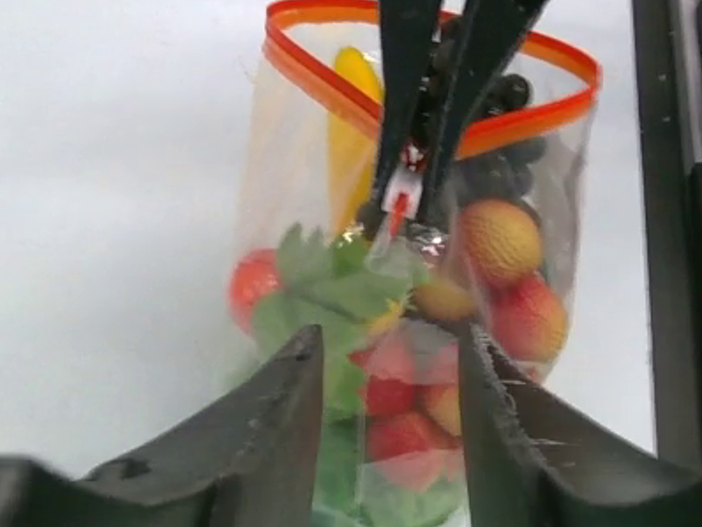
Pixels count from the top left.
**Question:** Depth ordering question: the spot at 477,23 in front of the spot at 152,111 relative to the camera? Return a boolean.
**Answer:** True

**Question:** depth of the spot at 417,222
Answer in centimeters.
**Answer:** Roughly 21.0 centimeters.

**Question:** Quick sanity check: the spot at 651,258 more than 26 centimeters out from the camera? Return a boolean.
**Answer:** True

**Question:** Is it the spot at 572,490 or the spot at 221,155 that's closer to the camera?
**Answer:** The spot at 572,490.

